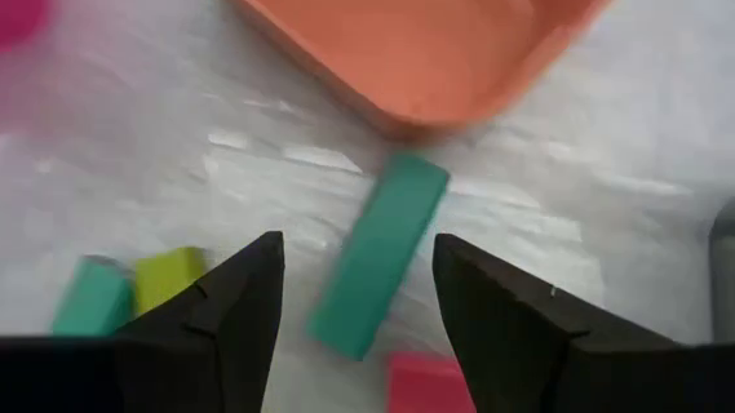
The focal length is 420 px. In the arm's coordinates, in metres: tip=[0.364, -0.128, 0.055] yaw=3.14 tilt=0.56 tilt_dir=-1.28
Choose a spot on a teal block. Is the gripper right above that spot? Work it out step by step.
Teal block: at (397, 213)
Where the gripper would land: (373, 254)
Gap right in the picture ≈ 0.009 m
Gap up in the picture ≈ 0.015 m
Picture right, in the arm's axes = (cos(yaw), sin(yaw)) = (cos(3.14), sin(3.14)) = (-1.000, 0.002)
Picture up, in the arm's axes = (-sin(yaw), cos(yaw)) = (-0.002, -1.000)
Move = gap right × picture right + gap up × picture up = 0.009 × (-1.000, 0.002) + 0.015 × (-0.002, -1.000) = (-0.009, -0.015) m
New position = tip + move = (0.364, -0.128) + (-0.009, -0.015) = (0.355, -0.143) m
Length of the move = √((-0.009)² + (-0.015)²) = 0.017 m
Lined up (within 0.02 m)? 0.017 < 0.02, so yes
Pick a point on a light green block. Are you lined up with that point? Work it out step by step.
Light green block: at (171, 270)
Where the gripper would land: (373, 254)
Gap right in the picture ≈ -0.079 m
Gap up in the picture ≈ -0.006 m
Picture right, in the arm's axes = (cos(yaw), sin(yaw)) = (cos(3.14), sin(3.14)) = (-1.000, 0.002)
Picture up, in the arm's axes = (-sin(yaw), cos(yaw)) = (-0.002, -1.000)
Move = gap right × picture right + gap up × picture up = -0.079 × (-1.000, 0.002) + (-0.006) × (-0.002, -1.000) = (0.079, 0.006) m
New position = tip + move = (0.364, -0.128) + (0.079, 0.006) = (0.443, -0.122) m
Length of the move = √(0.079² + 0.006²) = 0.079 m
Lined up (within 0.02 m)? 0.079 ≥ 0.02, so no
